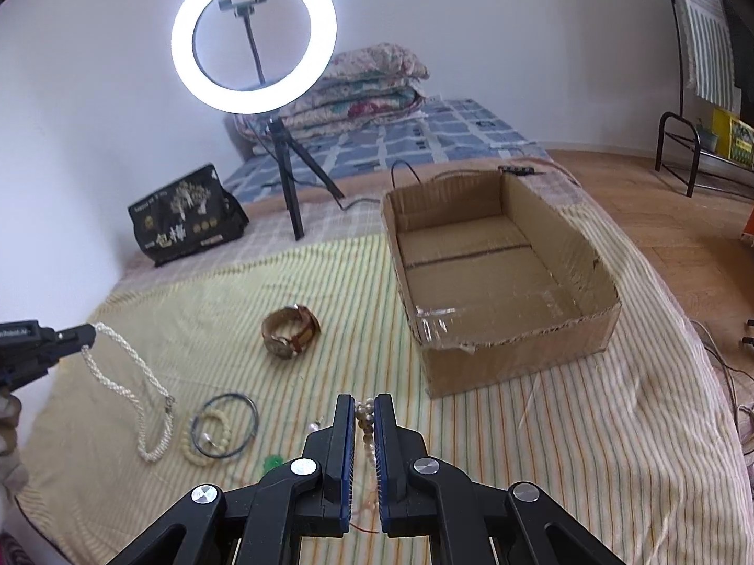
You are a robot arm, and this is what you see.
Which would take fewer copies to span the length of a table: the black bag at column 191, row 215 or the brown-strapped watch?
the black bag

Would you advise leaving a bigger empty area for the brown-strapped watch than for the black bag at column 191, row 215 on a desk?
no

